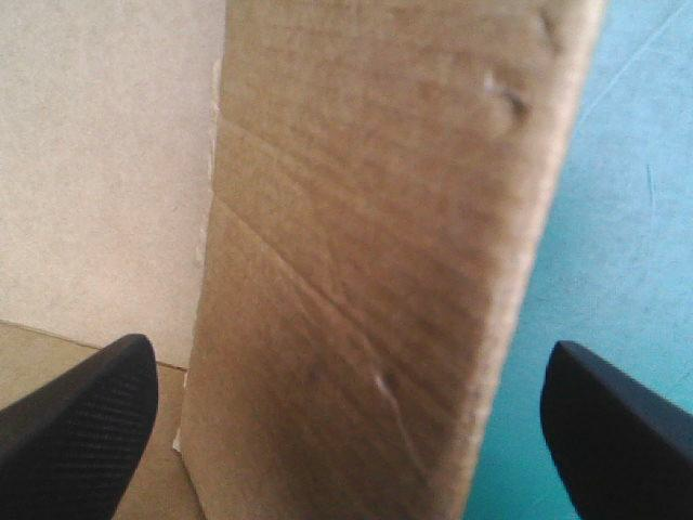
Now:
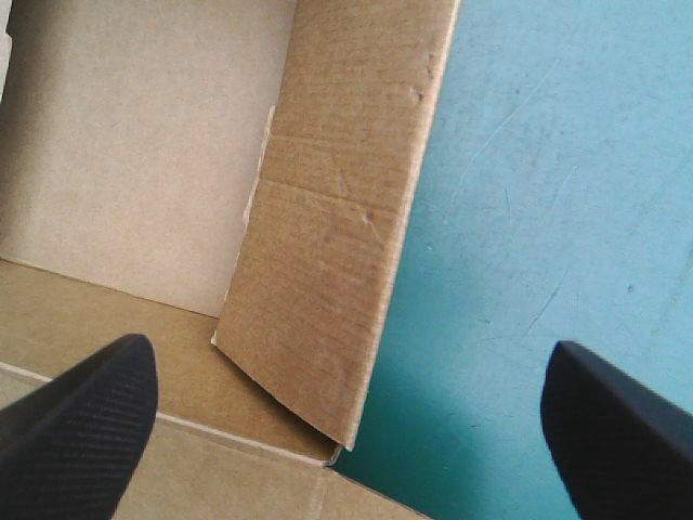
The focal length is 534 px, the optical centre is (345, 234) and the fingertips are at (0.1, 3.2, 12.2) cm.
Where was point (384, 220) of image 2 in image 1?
[422, 416]
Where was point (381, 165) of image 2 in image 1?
[412, 273]
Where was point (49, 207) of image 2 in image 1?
out of view
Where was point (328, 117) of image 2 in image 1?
[300, 110]
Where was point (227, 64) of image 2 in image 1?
out of view
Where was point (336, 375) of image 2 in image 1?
out of view
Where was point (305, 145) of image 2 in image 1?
[268, 158]
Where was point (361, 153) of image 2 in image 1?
[365, 220]
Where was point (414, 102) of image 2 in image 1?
[498, 123]
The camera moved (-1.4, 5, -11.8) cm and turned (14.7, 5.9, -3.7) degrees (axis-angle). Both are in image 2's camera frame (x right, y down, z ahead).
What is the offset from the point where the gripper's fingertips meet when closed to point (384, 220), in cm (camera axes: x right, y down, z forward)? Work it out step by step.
Match in image 1: (422, 416)
Lens distortion: small
Without the rotation = (422, 416) rotated by (-14.7, -5.9, 3.7) degrees = (355, 589)
Disparity in y = 589 - 220 = 369 px
Pixels from centre = 589 - 234 = 355 px
Depth = (focal length · move down - pixels from centre · move ahead) / disparity = (534 · 5 - 355 · (-11.8)) / 369 = (2670 - (-4189)) / 369 = 6859 / 369 = 18.6 cm
Right of the camera = (x - centre x) · depth / focal length = (384 - 345) · 18.6 / 534 = 1.4 cm
Down from the camera = (y - centre y) · depth / focal length = (220 - 234) · 18.6 / 534 = -0.5 cm
From the fingertips = (right, down, depth) - fingertips = (1.4, -0.5, 18.6) - (0.1, 3.2, 12.2) = (1.3, -3.7, 6.4) cm
Between the fingers? no
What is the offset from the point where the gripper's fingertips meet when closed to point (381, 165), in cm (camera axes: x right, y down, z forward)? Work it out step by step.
Match in image 1: (412, 273)
Lens distortion: small
Without the rotation = (412, 273) rotated by (-14.7, -5.9, 3.7) degrees = (351, 418)
Disparity in y = 418 - 165 = 253 px
Pixels from centre = 418 - 234 = 184 px
Depth = (focal length · move down - pixels from centre · move ahead) / disparity = (534 · 5 - 184 · (-11.8)) / 253 = (2670 - (-2171.2)) / 253 = 4841.2 / 253 = 19.1 cm
Right of the camera = (x - centre x) · depth / focal length = (381 - 345) · 19.1 / 534 = 1.3 cm
Down from the camera = (y - centre y) · depth / focal length = (165 - 234) · 19.1 / 534 = -2.5 cm
From the fingertips = (right, down, depth) - fingertips = (1.3, -2.5, 19.1) - (0.1, 3.2, 12.2) = (1.2, -5.7, 6.9) cm
Between the fingers? no
